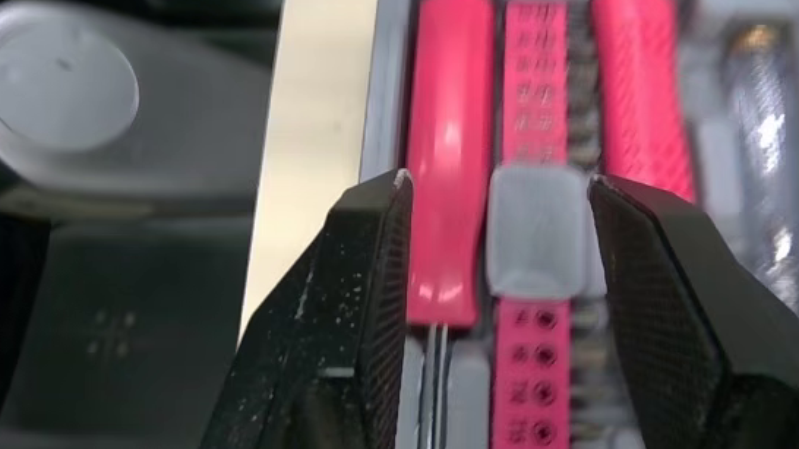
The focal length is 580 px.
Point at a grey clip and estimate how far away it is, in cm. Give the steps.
Position in the image: (536, 231)
Opposite edges: (544, 165), (544, 300)
Span in pixels = 300 − 165 = 135 px
Real span ≈ 3.2 cm
Depth = focal length × real span ÷ span in pixels = 580 × 3.2 ÷ 135 = 13.7 cm
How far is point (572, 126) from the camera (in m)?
0.149
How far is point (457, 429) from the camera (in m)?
0.123
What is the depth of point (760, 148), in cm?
14.4
